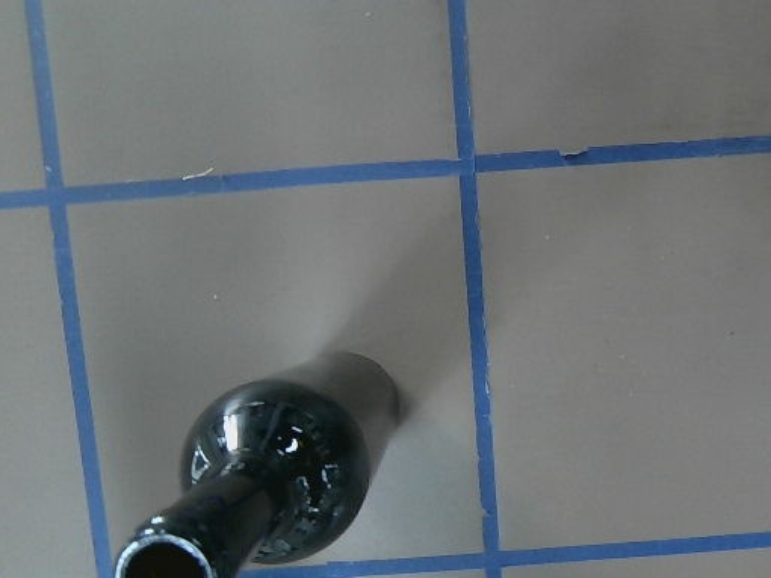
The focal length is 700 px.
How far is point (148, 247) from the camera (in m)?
0.411
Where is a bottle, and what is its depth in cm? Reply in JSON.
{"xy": [280, 486], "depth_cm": 23.7}
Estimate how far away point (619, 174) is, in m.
0.410
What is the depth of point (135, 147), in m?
0.405
